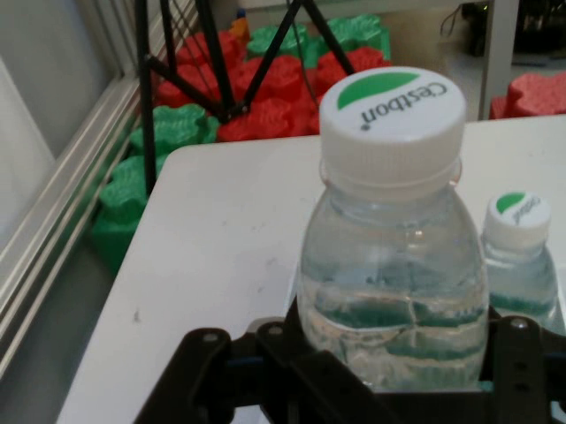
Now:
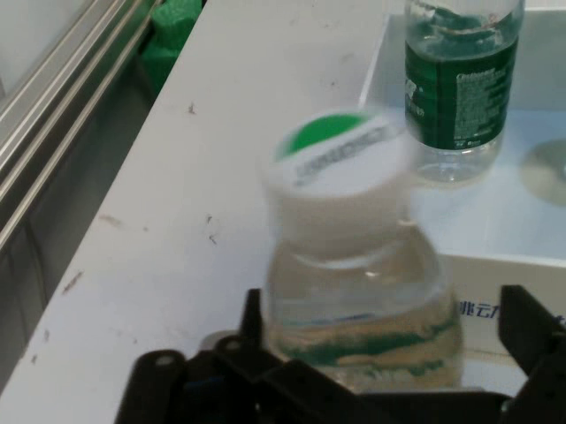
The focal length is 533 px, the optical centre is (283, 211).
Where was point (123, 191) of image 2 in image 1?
[75, 411]
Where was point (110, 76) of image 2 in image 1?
[60, 260]
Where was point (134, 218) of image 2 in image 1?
out of view
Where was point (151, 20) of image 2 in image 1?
[99, 199]
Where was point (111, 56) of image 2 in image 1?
[62, 242]
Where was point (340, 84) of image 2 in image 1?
[267, 290]
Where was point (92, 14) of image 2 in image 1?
[44, 203]
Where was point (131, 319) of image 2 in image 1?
out of view
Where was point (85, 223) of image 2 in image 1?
[35, 393]
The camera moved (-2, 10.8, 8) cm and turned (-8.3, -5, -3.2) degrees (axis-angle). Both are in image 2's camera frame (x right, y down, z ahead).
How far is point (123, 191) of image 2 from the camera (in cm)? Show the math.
Match in image 1: (75, 411)
Lens distortion: small
Without the rotation = (75, 411) rotated by (8.3, 5, 3.2) degrees = (126, 313)
Parallax in y = 313 - 191 = 122 px
Pixels from centre = 313 - 211 = 102 px
Depth = (focal length * move down - pixels from centre * move ahead) / parallax = (533 * 10.8 - 102 * 8) / 122 = (5756.4 - 816) / 122 = 4940.4 / 122 = 40.5 cm
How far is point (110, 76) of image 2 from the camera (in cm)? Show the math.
Match in image 1: (60, 260)
Lens distortion: small
Without the rotation = (60, 260) rotated by (8.3, 5, 3.2) degrees = (113, 171)
Parallax in y = 171 - 76 = 95 px
Pixels from centre = 171 - 211 = -40 px
Depth = (focal length * move down - pixels from centre * move ahead) / parallax = (533 * 10.8 - (-40) * 8) / 95 = (5756.4 - (-320)) / 95 = 6076.4 / 95 = 64.0 cm
